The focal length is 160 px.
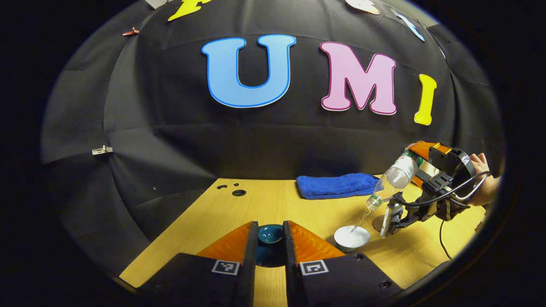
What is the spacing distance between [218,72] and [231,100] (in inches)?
4.90

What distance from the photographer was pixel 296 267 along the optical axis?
66mm

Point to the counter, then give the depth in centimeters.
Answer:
(267,202), 50.5 centimeters

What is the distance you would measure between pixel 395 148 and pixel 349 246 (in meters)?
0.594

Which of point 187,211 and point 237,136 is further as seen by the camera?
point 237,136

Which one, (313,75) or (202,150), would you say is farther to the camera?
(202,150)

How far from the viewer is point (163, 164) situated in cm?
54.5

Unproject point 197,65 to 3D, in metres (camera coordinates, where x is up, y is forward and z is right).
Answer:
(0.362, 0.423, -0.268)

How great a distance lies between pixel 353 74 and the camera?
0.450m

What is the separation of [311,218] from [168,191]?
1.975 ft

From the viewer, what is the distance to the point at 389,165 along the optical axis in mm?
602

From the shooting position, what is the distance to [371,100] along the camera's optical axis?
1.599ft

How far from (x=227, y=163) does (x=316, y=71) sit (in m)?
0.534

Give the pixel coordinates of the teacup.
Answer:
[351, 237]

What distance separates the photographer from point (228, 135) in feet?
1.831

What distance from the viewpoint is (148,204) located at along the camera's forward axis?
1.573ft

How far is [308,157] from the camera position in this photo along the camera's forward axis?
0.602 metres

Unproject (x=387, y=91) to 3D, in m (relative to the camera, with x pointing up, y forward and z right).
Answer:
(0.282, 0.457, 0.471)
